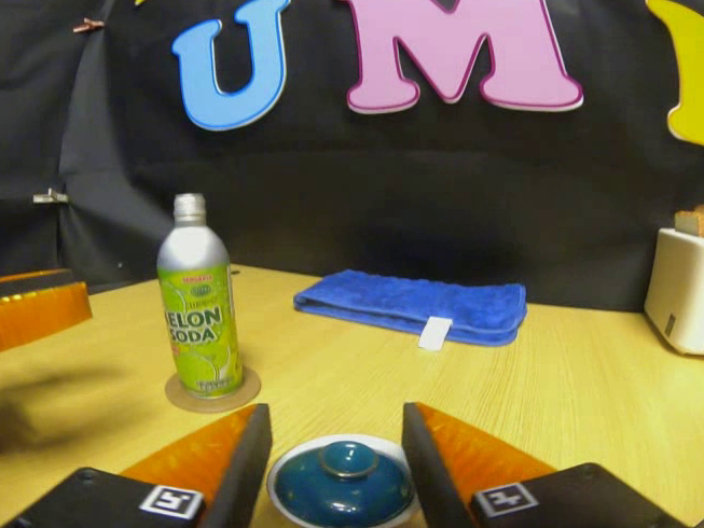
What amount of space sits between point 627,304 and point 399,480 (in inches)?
20.87

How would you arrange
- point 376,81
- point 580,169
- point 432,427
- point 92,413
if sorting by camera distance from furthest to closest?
point 376,81 → point 580,169 → point 92,413 → point 432,427

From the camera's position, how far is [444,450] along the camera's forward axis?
102mm

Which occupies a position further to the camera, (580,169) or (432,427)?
(580,169)

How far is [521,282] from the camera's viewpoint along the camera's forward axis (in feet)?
1.668

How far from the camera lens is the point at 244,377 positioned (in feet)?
1.058

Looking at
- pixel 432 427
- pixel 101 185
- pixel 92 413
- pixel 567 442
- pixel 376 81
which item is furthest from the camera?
pixel 101 185

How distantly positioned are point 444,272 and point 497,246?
104 mm

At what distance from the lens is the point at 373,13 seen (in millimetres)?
421

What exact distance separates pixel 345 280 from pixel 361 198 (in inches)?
6.32

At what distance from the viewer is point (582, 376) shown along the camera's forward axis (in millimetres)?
287

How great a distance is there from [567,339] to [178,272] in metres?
0.443

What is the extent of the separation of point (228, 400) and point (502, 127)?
0.503 meters

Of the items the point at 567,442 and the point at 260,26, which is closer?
the point at 567,442

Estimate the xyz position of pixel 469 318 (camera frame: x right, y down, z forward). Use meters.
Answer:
(0.154, 0.081, 0.432)

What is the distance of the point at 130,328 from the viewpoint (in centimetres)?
41.8

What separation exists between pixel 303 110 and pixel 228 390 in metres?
0.515

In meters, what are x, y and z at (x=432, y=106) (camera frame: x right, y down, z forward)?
(0.122, -0.263, 0.456)

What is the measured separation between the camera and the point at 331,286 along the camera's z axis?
567 millimetres

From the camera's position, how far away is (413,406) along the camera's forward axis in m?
0.142

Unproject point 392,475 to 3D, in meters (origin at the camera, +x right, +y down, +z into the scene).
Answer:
(0.017, 0.094, 0.112)

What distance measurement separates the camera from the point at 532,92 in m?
0.373
